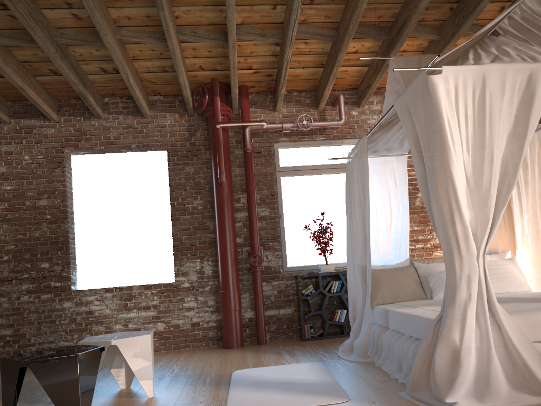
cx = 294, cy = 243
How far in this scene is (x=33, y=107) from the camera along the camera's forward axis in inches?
238

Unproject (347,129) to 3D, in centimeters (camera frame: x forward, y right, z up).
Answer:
(649, 75, 158)

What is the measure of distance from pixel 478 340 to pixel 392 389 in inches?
30.3

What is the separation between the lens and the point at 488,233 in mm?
2887

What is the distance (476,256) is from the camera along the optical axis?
115 inches

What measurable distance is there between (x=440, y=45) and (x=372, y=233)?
7.34 feet

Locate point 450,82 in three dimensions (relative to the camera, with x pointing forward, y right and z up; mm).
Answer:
(2917, 980, 1008)

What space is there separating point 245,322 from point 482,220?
12.8 ft

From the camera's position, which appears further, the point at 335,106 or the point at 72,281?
the point at 335,106

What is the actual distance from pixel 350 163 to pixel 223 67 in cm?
206

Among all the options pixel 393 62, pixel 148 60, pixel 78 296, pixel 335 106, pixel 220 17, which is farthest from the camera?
pixel 335 106

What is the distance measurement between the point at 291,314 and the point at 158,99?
3.38 metres

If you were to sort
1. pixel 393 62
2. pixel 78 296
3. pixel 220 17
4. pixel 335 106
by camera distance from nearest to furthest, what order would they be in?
pixel 393 62 < pixel 220 17 < pixel 78 296 < pixel 335 106

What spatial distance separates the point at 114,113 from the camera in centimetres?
615

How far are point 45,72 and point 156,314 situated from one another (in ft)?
10.4

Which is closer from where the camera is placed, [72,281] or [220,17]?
[220,17]

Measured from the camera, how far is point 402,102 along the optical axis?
3374mm

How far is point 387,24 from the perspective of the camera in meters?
5.00

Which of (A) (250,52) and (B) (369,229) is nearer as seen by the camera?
(B) (369,229)

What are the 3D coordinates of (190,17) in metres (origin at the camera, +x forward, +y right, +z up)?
(4.58, -1.02, 2.22)

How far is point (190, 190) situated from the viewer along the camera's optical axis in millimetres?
6190

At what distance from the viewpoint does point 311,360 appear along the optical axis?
4634 mm

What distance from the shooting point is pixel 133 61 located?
5305 mm
